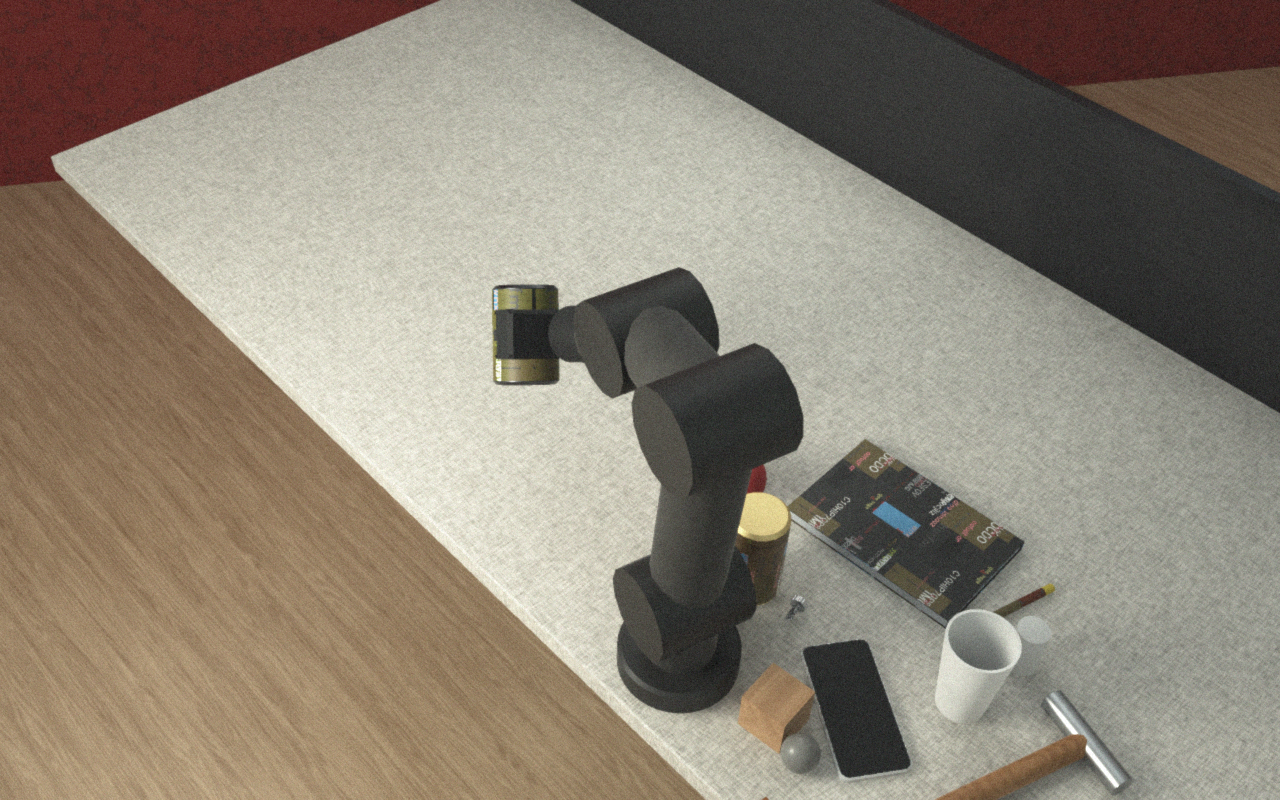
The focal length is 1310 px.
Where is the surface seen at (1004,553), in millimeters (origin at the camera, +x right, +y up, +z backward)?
(413, -174, -1487)

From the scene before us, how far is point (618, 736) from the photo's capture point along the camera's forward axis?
2345mm

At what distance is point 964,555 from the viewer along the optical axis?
58.40 inches

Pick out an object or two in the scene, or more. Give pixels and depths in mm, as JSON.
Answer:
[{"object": "hammer", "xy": [1052, 758], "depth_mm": 1296}, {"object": "cup", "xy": [980, 650], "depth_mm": 1344}]

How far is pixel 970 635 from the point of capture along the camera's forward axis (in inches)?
52.53

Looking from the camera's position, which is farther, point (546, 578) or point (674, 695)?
point (546, 578)

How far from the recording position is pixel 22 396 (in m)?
2.889

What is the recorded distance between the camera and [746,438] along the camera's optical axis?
1053 mm

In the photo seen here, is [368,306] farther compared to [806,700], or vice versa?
[368,306]

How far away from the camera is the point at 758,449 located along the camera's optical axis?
41.99 inches

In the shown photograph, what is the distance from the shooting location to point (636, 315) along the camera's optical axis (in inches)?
48.43

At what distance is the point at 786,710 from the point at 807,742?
0.036 m

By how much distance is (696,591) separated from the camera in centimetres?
123.1

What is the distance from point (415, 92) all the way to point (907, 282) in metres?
0.867

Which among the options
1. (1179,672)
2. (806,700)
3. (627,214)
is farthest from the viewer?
(627,214)

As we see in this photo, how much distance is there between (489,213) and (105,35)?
177.1 cm

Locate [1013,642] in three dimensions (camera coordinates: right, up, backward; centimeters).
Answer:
(36.9, -24.0, -129.8)

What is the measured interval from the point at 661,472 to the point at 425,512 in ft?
1.661
